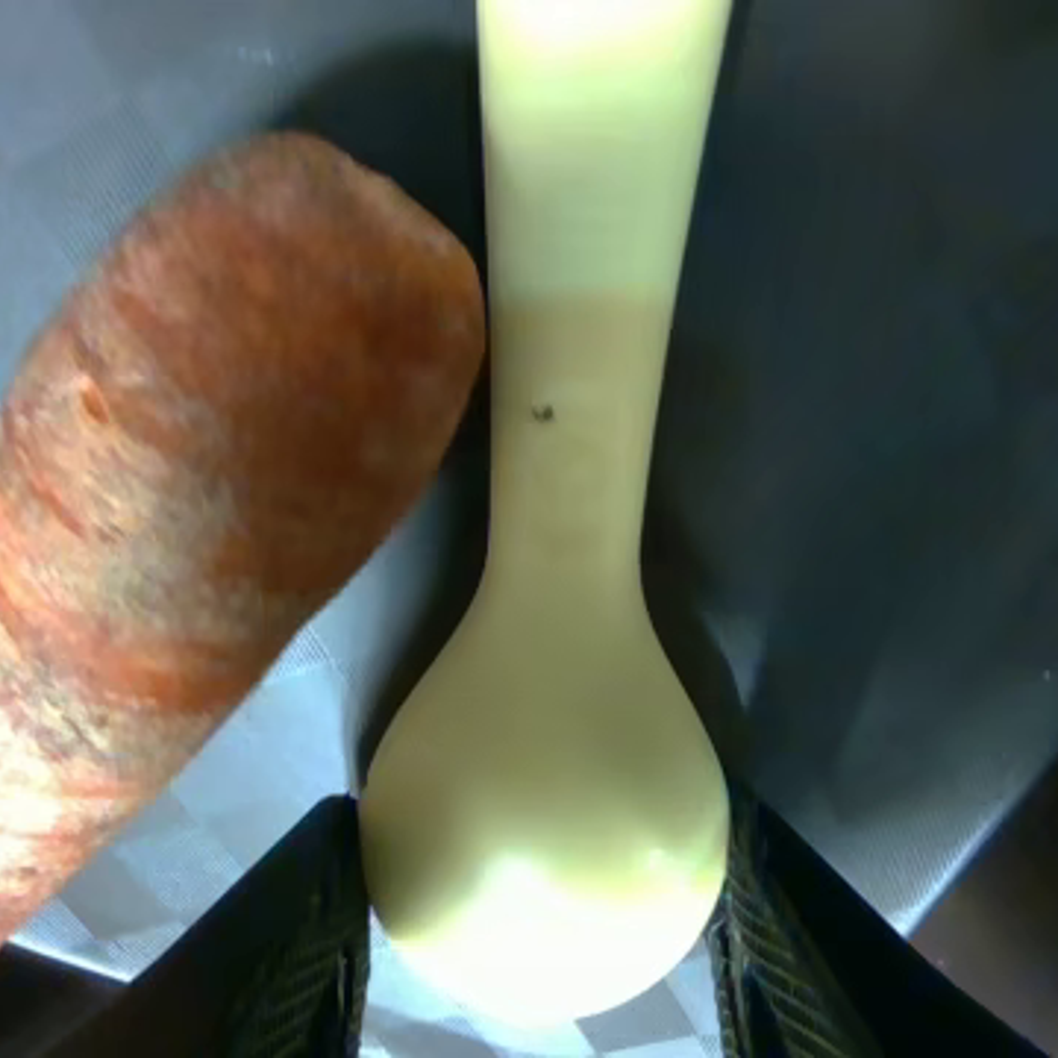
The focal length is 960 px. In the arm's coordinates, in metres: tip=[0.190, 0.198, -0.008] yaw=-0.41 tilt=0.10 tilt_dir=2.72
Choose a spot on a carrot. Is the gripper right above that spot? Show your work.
Carrot: at (233, 398)
Spot straight below the gripper: (521, 875)
Gap right in the image ≈ -0.015 m
Gap up in the image ≈ 0.055 m
Image right, in the arm's axes = (cos(yaw), sin(yaw)) = (cos(-0.41), sin(-0.41)) = (0.917, -0.399)
Image up, in the arm's axes = (-sin(yaw), cos(yaw)) = (0.399, 0.917)
Move = gap right × image right + gap up × image up = -0.015 × (0.917, -0.399) + 0.055 × (0.399, 0.917) = (0.008, 0.056) m
Goal = tip + move = (0.190, 0.198) + (0.008, 0.056) = (0.198, 0.254) m
Distance to move = √(0.008² + 0.056²) = 0.057 m
Lined up (within 0.02 m)? 0.057 ≥ 0.02, so no
